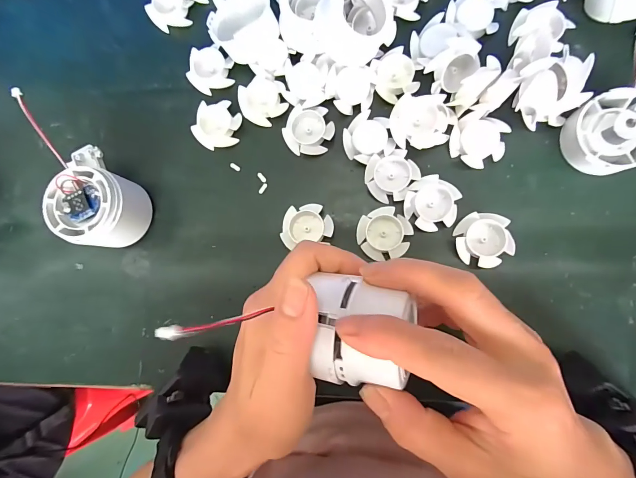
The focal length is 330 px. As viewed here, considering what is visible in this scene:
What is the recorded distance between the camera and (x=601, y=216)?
246mm

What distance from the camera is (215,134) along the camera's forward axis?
0.289m

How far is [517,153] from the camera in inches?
10.14

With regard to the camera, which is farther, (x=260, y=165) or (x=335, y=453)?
(x=335, y=453)

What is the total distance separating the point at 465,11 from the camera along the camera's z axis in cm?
26.1

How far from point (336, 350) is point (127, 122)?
28.2cm

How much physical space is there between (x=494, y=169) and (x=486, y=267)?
0.078 meters

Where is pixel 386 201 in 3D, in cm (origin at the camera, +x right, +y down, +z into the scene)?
(5.5, -3.0, 26.5)

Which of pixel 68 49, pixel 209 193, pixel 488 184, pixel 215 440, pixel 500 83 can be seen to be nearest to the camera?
pixel 215 440

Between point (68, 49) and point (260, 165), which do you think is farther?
point (68, 49)

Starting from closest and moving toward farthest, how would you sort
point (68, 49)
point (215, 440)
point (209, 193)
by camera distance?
point (215, 440), point (209, 193), point (68, 49)

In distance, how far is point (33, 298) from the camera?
0.998 ft

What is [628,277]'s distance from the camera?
23.9cm

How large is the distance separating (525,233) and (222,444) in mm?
248

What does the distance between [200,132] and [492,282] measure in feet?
0.864

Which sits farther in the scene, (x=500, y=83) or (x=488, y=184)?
(x=488, y=184)

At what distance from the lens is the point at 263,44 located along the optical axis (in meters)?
0.278

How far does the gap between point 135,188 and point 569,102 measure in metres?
0.337

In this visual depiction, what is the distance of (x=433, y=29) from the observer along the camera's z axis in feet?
0.854

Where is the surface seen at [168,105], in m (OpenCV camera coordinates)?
(-0.136, -0.121, 0.302)

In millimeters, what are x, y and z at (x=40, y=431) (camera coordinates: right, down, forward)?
(-405, 280, 486)

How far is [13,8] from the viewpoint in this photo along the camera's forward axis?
31.9cm

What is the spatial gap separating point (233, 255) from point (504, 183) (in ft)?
0.738
